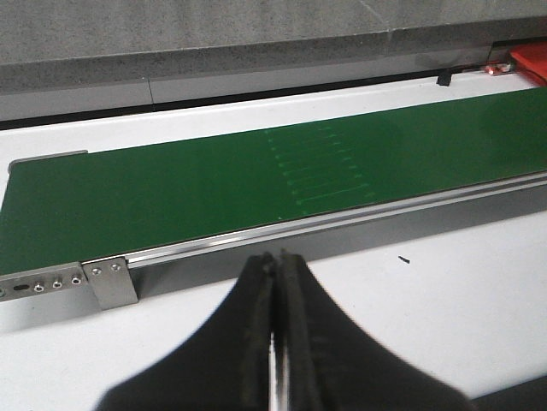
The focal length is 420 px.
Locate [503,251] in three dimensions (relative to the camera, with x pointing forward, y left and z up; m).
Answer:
(0.457, -0.248, -0.070)

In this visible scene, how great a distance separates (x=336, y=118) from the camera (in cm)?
51.4

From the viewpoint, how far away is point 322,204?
0.405m

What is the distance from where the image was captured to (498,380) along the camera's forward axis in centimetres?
35.6

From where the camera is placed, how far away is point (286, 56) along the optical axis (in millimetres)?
630

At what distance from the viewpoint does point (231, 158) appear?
45.5 centimetres

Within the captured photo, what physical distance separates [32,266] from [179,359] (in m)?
0.334

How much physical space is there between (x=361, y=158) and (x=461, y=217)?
14.4 cm

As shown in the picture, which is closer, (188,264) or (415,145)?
(188,264)

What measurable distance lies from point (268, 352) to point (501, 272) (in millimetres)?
427

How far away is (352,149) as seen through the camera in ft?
1.544

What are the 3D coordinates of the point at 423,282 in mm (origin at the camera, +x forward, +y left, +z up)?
(426, -151, -97)

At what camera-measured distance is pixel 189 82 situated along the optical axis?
626 millimetres

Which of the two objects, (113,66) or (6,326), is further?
(113,66)

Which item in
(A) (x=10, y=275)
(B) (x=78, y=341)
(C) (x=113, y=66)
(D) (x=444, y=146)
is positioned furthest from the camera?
(C) (x=113, y=66)

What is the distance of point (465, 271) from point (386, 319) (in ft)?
0.356

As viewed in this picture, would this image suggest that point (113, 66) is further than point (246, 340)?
Yes

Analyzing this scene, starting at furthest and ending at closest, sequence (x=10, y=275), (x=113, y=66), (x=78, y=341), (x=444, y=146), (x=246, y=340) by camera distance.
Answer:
(x=113, y=66) → (x=444, y=146) → (x=78, y=341) → (x=10, y=275) → (x=246, y=340)

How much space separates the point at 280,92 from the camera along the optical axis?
684 mm

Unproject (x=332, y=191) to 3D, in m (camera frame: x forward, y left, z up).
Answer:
(0.420, -0.059, -0.005)

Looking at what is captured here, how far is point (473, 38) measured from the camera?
700mm

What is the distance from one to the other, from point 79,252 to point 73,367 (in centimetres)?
9.7

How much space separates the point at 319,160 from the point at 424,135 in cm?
13.5
